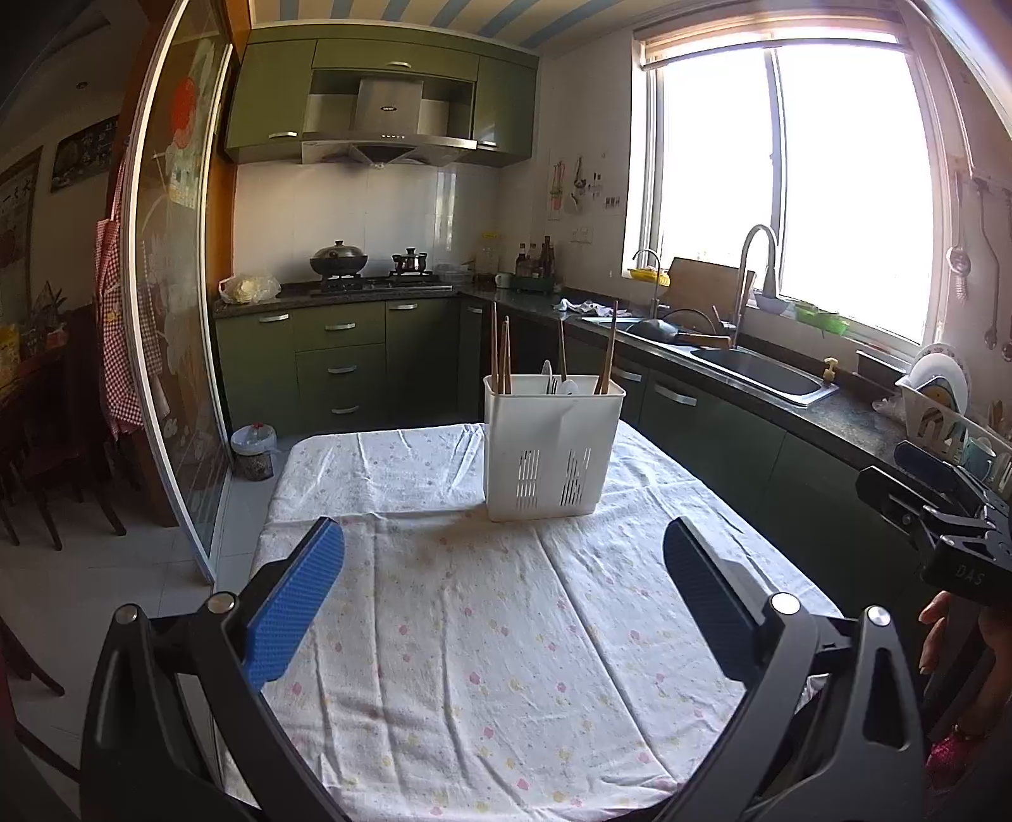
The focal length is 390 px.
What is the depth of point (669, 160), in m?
1.415
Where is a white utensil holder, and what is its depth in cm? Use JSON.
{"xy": [552, 446], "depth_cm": 40.1}
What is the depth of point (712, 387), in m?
0.775
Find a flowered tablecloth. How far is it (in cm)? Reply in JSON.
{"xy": [494, 663], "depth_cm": 26.6}
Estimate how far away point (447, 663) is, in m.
0.262
